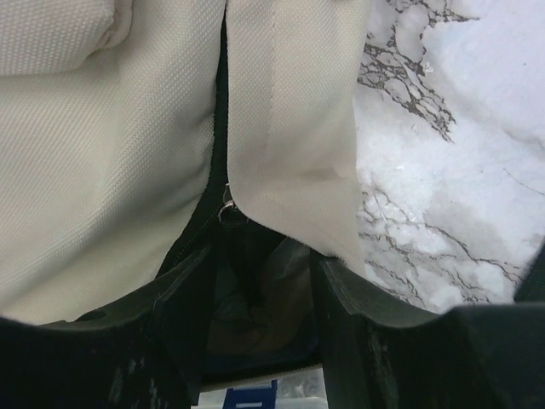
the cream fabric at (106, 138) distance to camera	11.0 centimeters
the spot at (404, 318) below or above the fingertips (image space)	below
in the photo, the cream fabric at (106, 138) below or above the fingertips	above
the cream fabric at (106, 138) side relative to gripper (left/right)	left
